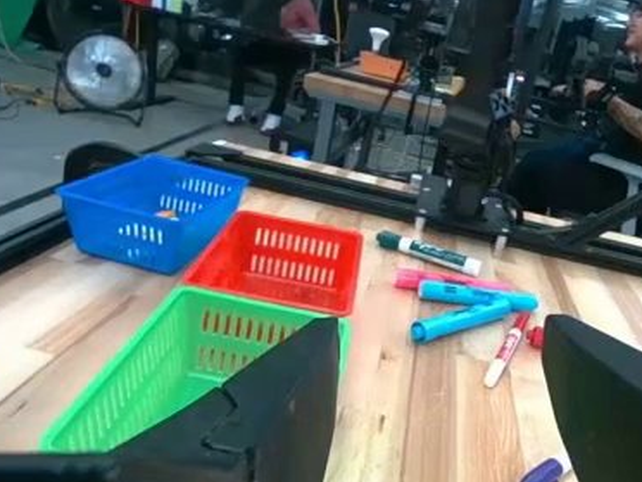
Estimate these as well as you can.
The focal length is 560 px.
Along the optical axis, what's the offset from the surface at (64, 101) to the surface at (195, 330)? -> About -3709 mm.
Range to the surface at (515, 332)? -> About 476 mm.
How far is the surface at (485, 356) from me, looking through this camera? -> About 452 mm.
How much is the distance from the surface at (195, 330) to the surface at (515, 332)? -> About 273 mm.
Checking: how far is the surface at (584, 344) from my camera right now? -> About 85 mm.
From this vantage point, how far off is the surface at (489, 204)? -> About 736 mm.
